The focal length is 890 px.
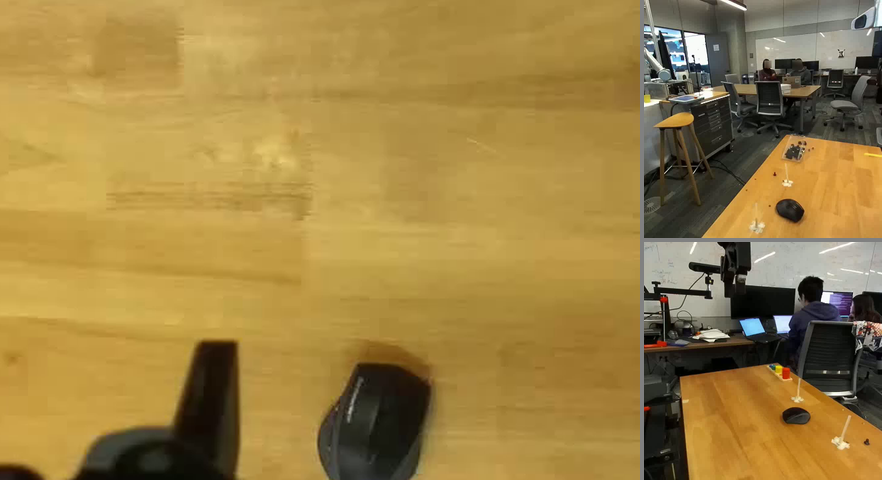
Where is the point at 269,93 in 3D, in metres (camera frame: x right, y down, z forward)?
(-0.031, -0.092, 0.562)

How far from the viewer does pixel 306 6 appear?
1.791 ft

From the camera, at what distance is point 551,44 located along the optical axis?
540 millimetres

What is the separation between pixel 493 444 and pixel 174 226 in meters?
0.264

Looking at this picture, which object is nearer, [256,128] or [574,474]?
[256,128]

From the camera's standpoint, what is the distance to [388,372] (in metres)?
0.592

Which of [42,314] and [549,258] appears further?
[42,314]

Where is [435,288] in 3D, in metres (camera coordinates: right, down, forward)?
(0.076, 0.033, 0.588)

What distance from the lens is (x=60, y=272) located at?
60.7cm

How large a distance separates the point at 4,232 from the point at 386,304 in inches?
10.31

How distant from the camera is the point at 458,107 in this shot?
1.821ft

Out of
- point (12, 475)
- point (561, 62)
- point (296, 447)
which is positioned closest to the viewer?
point (12, 475)

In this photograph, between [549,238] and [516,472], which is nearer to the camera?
[549,238]

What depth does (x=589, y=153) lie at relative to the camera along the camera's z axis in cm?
55.6

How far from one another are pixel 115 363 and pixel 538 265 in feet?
0.971

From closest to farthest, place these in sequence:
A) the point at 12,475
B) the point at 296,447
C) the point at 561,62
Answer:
the point at 12,475 → the point at 561,62 → the point at 296,447

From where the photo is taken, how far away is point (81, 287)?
60.9 centimetres

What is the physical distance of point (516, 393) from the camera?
603 millimetres

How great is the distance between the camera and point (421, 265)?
0.585m

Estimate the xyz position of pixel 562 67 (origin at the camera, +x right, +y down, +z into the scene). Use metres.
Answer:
(0.145, -0.103, 0.544)

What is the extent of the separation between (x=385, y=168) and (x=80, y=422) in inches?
11.25

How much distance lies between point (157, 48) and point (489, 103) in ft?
0.684

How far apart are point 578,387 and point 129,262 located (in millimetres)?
312
